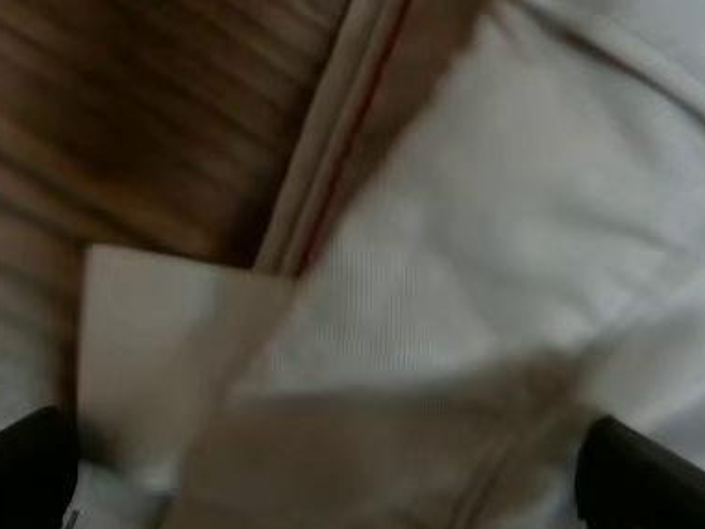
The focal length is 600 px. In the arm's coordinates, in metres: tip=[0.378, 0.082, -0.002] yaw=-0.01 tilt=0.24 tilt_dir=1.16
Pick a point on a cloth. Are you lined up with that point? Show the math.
Cloth: at (622, 248)
Spot straight below the gripper: (324, 428)
Gap right in the picture ~ 0.047 m
Gap up in the picture ~ 0.030 m
Picture right, in the arm's axes = (cos(yaw), sin(yaw)) = (cos(-0.01), sin(-0.01)) = (1.000, -0.010)
Picture up, in the arm's axes = (-sin(yaw), cos(yaw)) = (0.010, 1.000)
Move = gap right * picture right + gap up * picture up = 0.047 * (1.000, -0.010) + 0.030 * (0.010, 1.000) = (0.047, 0.030) m
Target = tip + move = (0.378, 0.082) + (0.047, 0.030) = (0.425, 0.112) m
Distance to move = sqrt(0.047**2 + 0.030**2) = 0.056 m
Lined up (within 0.02 m)? 0.056 >= 0.02, so no
